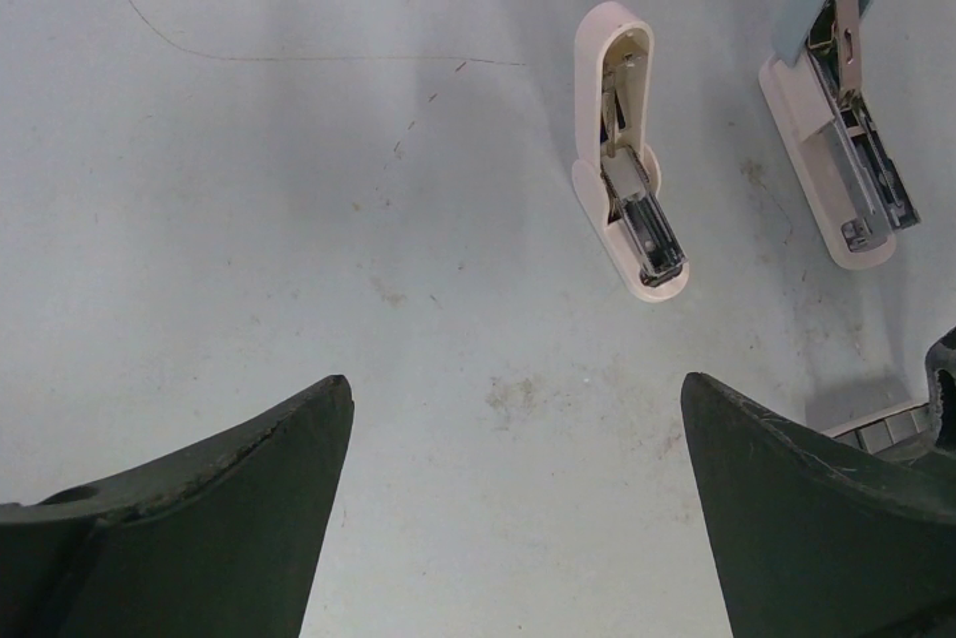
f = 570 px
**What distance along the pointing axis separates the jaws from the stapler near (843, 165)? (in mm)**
121 millimeters

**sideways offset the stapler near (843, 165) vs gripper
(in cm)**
right by 14 centimeters

